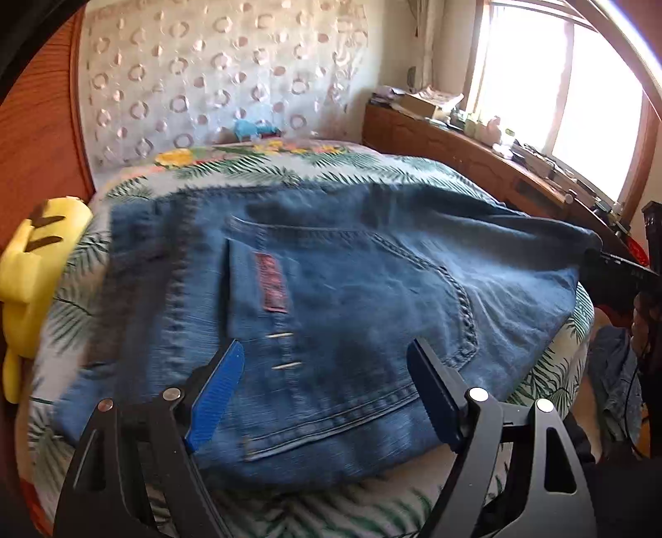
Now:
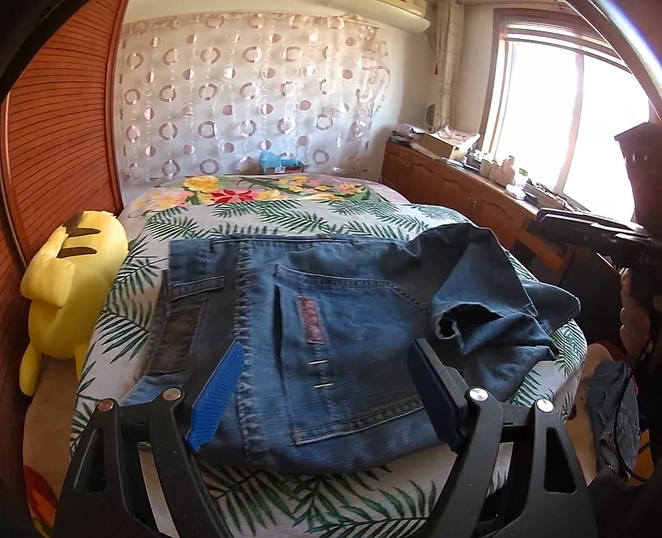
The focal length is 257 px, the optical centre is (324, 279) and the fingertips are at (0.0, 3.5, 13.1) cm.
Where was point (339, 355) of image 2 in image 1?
[308, 325]
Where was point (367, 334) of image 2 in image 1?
[345, 296]
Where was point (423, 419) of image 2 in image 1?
[424, 412]
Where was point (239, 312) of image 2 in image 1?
[175, 278]
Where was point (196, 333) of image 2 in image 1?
[136, 311]
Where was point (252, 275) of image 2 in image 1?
[197, 231]
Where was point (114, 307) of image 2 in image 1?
[63, 293]
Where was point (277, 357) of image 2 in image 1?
[223, 332]
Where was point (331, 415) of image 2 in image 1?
[298, 412]
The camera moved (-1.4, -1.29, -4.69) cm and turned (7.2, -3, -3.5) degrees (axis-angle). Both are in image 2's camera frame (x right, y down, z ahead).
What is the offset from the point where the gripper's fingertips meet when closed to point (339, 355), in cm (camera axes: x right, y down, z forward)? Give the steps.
Same point in image 1: (308, 325)
Lens distortion: small
Corrected for the turn = (308, 325) rotated by (-7.2, 3, 3.5) degrees = (317, 358)
Disparity in x = 317 - 339 = -22 px
Pixels from centre = 317 - 324 = -7 px
Depth = (focal length × move right - pixels from centre × move ahead) / disparity = (257 × (-1.4) - (-7) × (-4.69)) / (-22) = (-359.8 - 32.83) / (-22) = -392.63 / (-22) = 17.8 cm
Right of the camera ≈ 1.0 cm
Down from the camera ≈ 5.5 cm
From the fingertips = (right, down, depth) - fingertips = (1.0, 5.5, 17.8) - (0.0, 3.5, 13.1) = (1.0, 2.0, 4.7) cm
Between the fingers? no
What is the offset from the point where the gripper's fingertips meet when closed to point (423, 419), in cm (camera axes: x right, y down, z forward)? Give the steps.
Same point in image 1: (424, 412)
Lens distortion: too large to triangulate
Depth ≈ 13.8 cm
Right of the camera ≈ 6.3 cm
Down from the camera ≈ 9.0 cm
From the fingertips = (right, down, depth) - fingertips = (6.3, 9.0, 13.8) - (0.0, 3.5, 13.1) = (6.3, 5.5, 0.7) cm
Between the fingers? no
